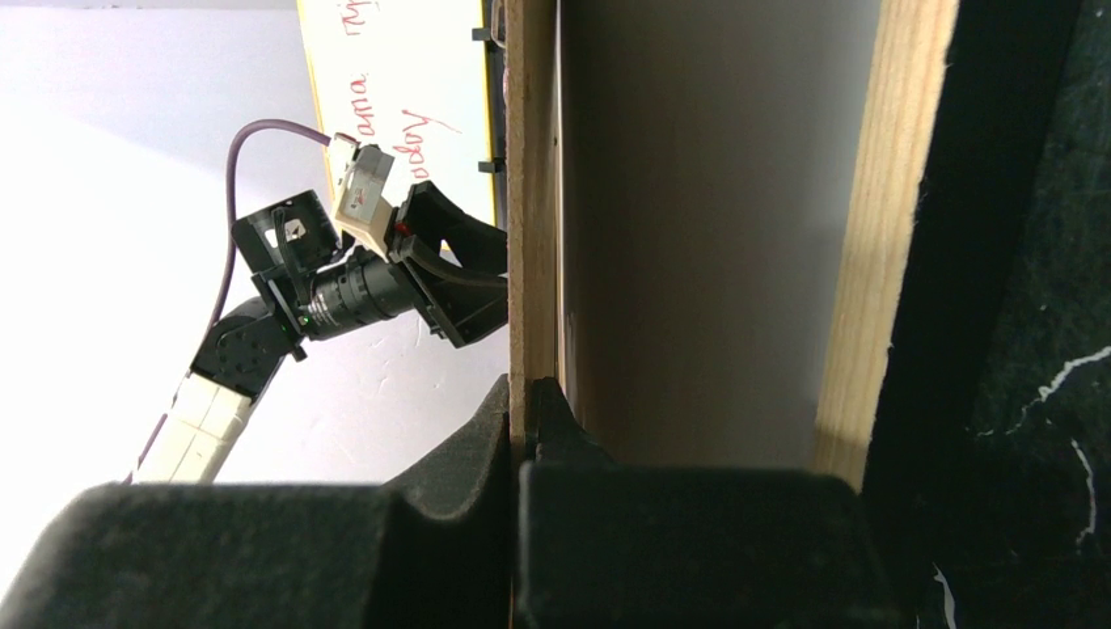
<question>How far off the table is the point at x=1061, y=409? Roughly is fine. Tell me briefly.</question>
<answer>The point at x=1061, y=409 is 0 mm above the table.</answer>
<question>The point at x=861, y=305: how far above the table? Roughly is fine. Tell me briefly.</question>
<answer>Relative to the table, the height of the point at x=861, y=305 is 20 mm.</answer>
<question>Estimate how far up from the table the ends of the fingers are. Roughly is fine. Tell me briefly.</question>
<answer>To bring its tips level with the table, the hand must descend 72 mm.</answer>
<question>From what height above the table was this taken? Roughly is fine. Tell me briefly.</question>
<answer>The lens's height over the table is 92 mm.</answer>
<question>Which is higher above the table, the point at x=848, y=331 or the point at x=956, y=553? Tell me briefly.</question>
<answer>The one that's higher is the point at x=848, y=331.</answer>
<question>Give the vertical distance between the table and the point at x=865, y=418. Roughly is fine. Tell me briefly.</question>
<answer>Relative to the table, the height of the point at x=865, y=418 is 20 mm.</answer>
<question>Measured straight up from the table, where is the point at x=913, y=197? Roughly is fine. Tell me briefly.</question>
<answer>Measured up from the table, the point at x=913, y=197 is at 20 mm.</answer>
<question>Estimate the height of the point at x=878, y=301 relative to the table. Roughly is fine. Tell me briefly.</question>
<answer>Relative to the table, the height of the point at x=878, y=301 is 20 mm.</answer>
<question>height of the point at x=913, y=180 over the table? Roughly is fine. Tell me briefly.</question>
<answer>The point at x=913, y=180 is 19 mm above the table.</answer>
